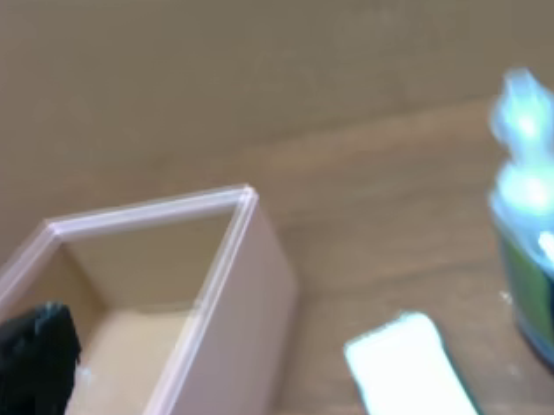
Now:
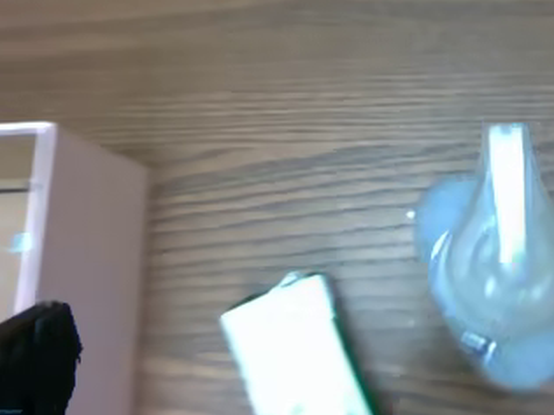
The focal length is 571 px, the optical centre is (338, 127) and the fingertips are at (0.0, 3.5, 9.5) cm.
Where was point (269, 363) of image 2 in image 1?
[385, 379]
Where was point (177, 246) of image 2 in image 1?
[314, 335]
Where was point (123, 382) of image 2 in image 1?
out of view
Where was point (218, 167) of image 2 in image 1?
[351, 282]
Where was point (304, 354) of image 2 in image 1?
[416, 369]
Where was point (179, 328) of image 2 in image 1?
[308, 393]
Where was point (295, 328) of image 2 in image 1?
[409, 352]
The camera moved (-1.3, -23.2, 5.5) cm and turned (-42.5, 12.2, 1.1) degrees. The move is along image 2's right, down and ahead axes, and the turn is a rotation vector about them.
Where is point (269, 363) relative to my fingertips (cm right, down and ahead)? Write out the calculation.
Same point in image 1: (385, 379)
Lens distortion: small
With the camera's turn undone = (385, 379) rotated by (42.5, -12.2, -1.1) degrees = (258, -67)
Disparity in y = -67 − 363 = -430 px
Pixels from centre = -67 − 127 = -194 px
Depth = (focal length × move down − pixels from centre × move ahead) / disparity = (571 × (-23.2) − (-194) × 5.5) / (-430) = (-13247.2 − (-1067)) / (-430) = -12180.2 / (-430) = 28.3 cm
Right of the camera = (x − centre x) × depth / focal length = (269 − 338) × 28.3 / 571 = -3.4 cm
Down from the camera = (y − centre y) × depth / focal length = (363 − 127) × 28.3 / 571 = 11.7 cm
From the fingertips = (right, down, depth) − fingertips = (-3.4, 11.7, 28.3) − (0.0, 3.5, 9.5) = (-3.4, 8.2, 18.8) cm
Would the fingertips close on that exact spot? no
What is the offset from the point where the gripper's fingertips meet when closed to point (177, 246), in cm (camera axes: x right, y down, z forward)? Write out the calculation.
Same point in image 1: (314, 335)
Lens distortion: small
With the camera's turn undone = (314, 335) rotated by (42.5, -12.2, -1.1) degrees = (182, -110)
Disparity in y = -110 − 246 = -356 px
Pixels from centre = -110 − 127 = -237 px
Depth = (focal length × move down − pixels from centre × move ahead) / disparity = (571 × (-23.2) − (-237) × 5.5) / (-356) = (-13247.2 − (-1303.5)) / (-356) = -11943.7 / (-356) = 33.5 cm
Right of the camera = (x − centre x) × depth / focal length = (177 − 338) × 33.5 / 571 = -9.4 cm
Down from the camera = (y − centre y) × depth / focal length = (246 − 127) × 33.5 / 571 = 7.0 cm
From the fingertips = (right, down, depth) − fingertips = (-9.4, 7.0, 33.5) − (0.0, 3.5, 9.5) = (-9.4, 3.5, 24.0) cm
Would the fingertips close on that exact spot? no
